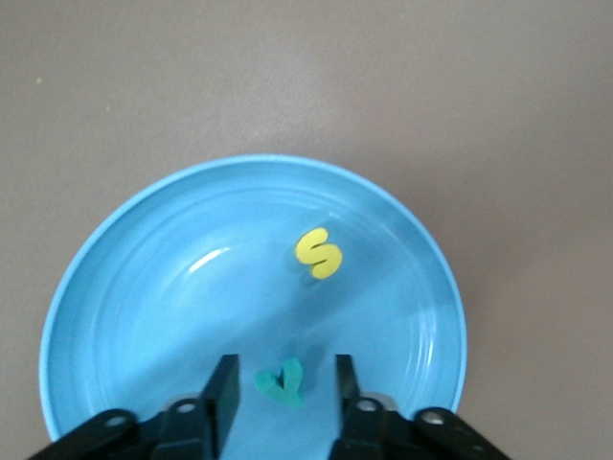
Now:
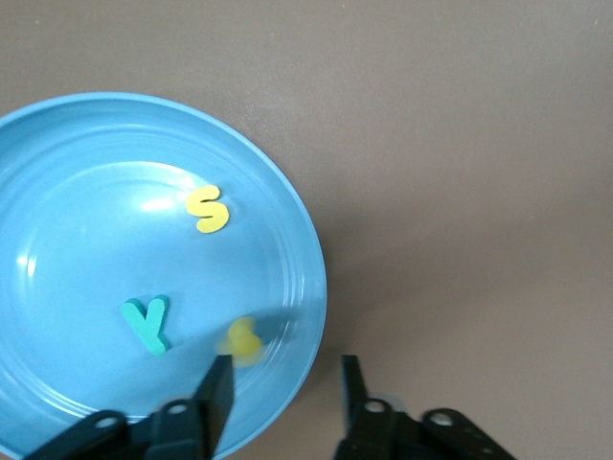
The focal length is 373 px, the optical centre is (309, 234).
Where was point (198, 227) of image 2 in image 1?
[314, 274]
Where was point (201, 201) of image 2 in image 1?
[312, 247]
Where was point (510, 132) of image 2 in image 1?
[590, 100]
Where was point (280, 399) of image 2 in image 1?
hidden
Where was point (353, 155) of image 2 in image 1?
[444, 162]
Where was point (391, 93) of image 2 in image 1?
[466, 91]
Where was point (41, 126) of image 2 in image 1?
[139, 212]
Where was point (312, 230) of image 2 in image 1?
[435, 249]
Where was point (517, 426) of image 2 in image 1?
out of view
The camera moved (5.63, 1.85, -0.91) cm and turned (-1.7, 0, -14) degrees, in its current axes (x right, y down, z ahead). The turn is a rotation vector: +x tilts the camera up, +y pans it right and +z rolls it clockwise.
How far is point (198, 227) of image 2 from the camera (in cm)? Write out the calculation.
In image 1: (314, 274)
Lens distortion: small
With the camera's turn undone = (314, 274) rotated by (1.7, 0, 14) degrees = (306, 263)
Parallax in x = 306 - 198 = 108 px
Pixels from centre = 306 - 309 = -3 px
Depth = (focal length * move right - pixels from centre * move ahead) / parallax = (373 * 5.63 - (-3) * (-0.91)) / 108 = (2099.99 - 2.73) / 108 = 2097.26 / 108 = 19.4 cm
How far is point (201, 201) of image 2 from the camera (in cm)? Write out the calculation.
In image 1: (312, 247)
Lens distortion: small
With the camera's turn undone = (312, 247) rotated by (1.7, 0, 14) degrees = (310, 236)
Parallax in x = 310 - 201 = 109 px
Pixels from centre = 310 - 309 = 1 px
Depth = (focal length * move right - pixels from centre * move ahead) / parallax = (373 * 5.63 - 1 * (-0.91)) / 109 = (2099.99 - (-0.91)) / 109 = 2100.9 / 109 = 19.3 cm
